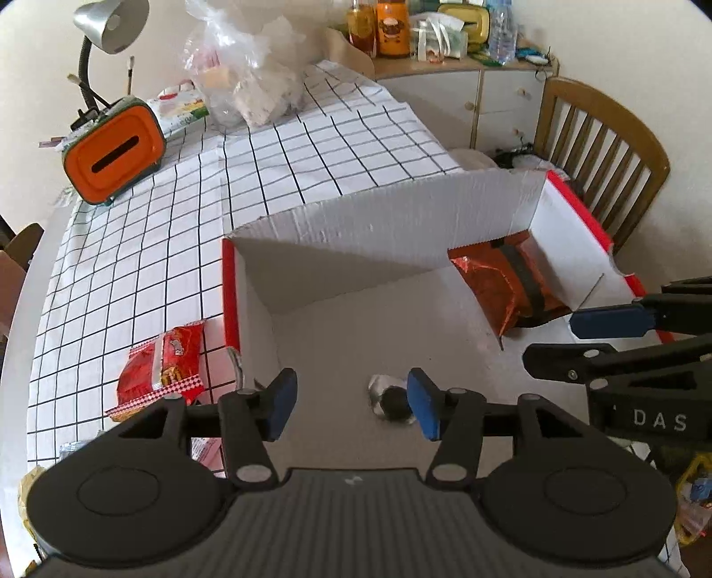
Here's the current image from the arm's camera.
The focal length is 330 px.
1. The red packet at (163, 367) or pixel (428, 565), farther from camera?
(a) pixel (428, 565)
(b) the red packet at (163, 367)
b
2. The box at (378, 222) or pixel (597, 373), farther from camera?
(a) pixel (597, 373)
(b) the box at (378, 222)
b
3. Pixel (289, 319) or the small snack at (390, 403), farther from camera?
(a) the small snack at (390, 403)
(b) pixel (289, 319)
b
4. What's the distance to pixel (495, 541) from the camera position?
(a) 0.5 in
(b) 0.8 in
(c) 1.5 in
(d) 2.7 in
c
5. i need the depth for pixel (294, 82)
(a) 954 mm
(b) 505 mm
b
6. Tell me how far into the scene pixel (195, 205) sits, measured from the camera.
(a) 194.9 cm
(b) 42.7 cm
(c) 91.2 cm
b
